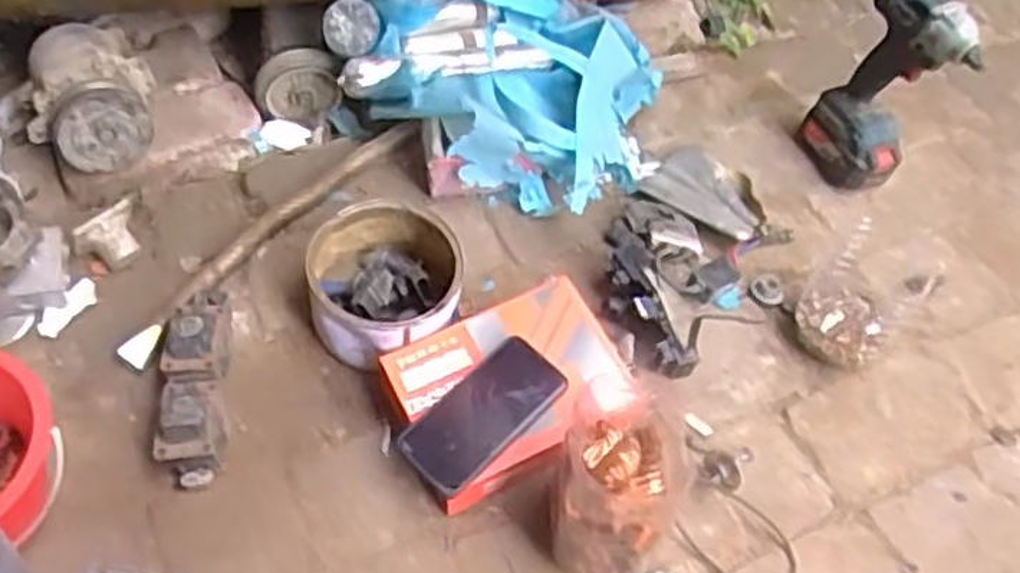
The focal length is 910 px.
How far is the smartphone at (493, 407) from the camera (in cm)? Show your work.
Edges: (419, 474), (546, 359)
True span across the view ≈ 15.8 cm
Apparent span = sqrt((546 - 419)^2 + (474 - 359)^2) = 171 px
Depth = focal length * true span / apparent span = 910 * 15.8 / 171 = 84.1 cm
